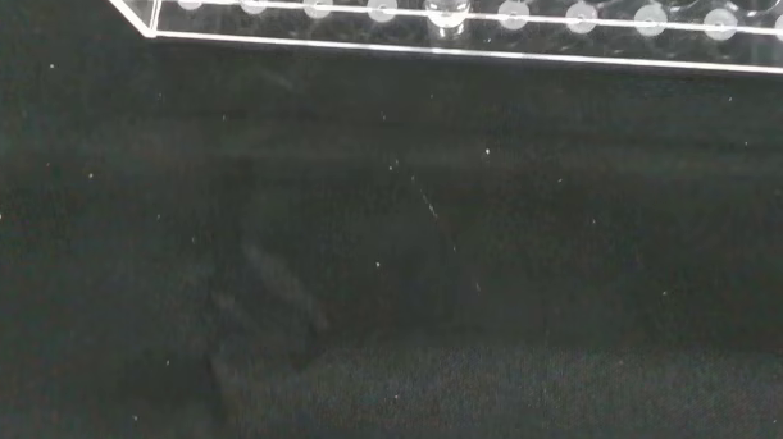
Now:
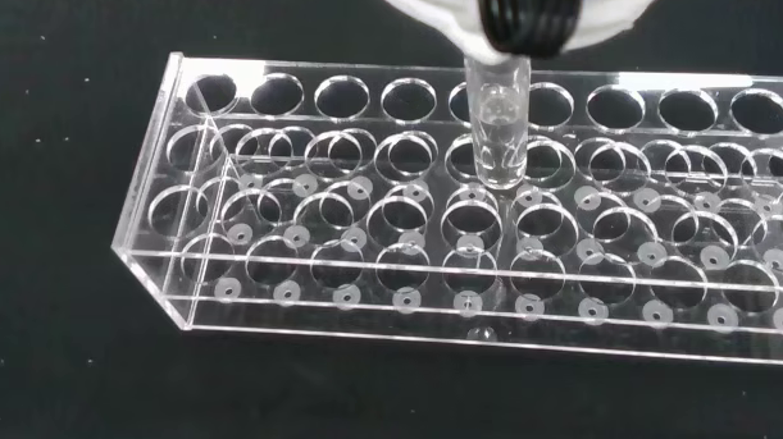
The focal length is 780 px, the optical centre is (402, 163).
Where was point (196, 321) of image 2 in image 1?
[160, 27]
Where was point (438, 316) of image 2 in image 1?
[415, 22]
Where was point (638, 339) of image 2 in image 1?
[628, 46]
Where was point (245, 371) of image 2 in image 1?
[214, 78]
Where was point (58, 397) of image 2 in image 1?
[25, 101]
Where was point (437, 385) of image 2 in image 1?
[412, 93]
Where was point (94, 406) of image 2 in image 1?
[62, 109]
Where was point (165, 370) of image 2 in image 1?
[132, 75]
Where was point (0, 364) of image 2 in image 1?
out of view
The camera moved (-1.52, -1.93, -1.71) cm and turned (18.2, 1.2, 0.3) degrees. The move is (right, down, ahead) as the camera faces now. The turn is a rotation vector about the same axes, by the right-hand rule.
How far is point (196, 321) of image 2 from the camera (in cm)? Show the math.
Match in image 1: (160, 27)
Lens distortion: small
With the camera's turn undone = (160, 27) rotated by (-18.2, -1.2, -0.3) degrees = (143, 278)
Shift in x = 143 − 196 = -53 px
Pixels from centre = 143 − 402 = -259 px
Depth = (focal length × move right − pixels from centre × move ahead) ÷ shift = (780 × (-1.52) − (-259) × (-1.71)) ÷ (-53) = (-1185.6 − 442.89) ÷ (-53) = -1628.49 ÷ (-53) = 30.7 cm
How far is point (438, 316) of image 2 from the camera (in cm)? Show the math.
Match in image 1: (415, 22)
Lens distortion: small
With the camera's turn undone = (415, 22) rotated by (-18.2, -1.2, -0.3) degrees = (398, 272)
Shift in y = 272 − 316 = -44 px
Pixels from centre = 272 − 163 = 109 px
Depth = (focal length × move down − pixels from centre × move ahead) ÷ shift = (780 × (-1.93) − 109 × (-1.71)) ÷ (-44) = (-1505.4 − (-186.39)) ÷ (-44) = -1319.01 ÷ (-44) = 30.0 cm
